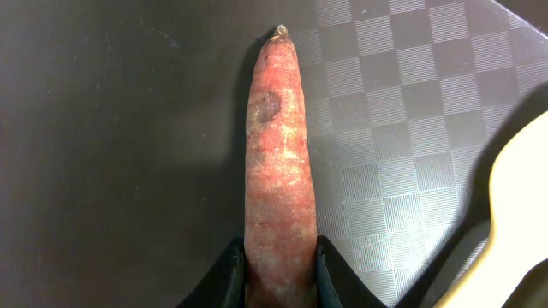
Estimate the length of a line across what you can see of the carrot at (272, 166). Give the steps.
Real span ≈ 1.9 cm
Opposite edges: (246, 166), (309, 166)
Span in the image = 309 − 246 = 63 px
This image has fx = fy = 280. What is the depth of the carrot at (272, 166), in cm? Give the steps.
Distance = focal length × real span / span in the image = 280 × 1.9 / 63 = 8.4 cm
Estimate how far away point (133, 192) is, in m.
0.107
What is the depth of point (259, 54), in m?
0.094
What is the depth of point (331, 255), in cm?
7.7
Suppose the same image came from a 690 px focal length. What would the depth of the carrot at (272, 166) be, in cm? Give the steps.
Distance = focal length × real span / span in the image = 690 × 1.9 / 63 = 20.8 cm
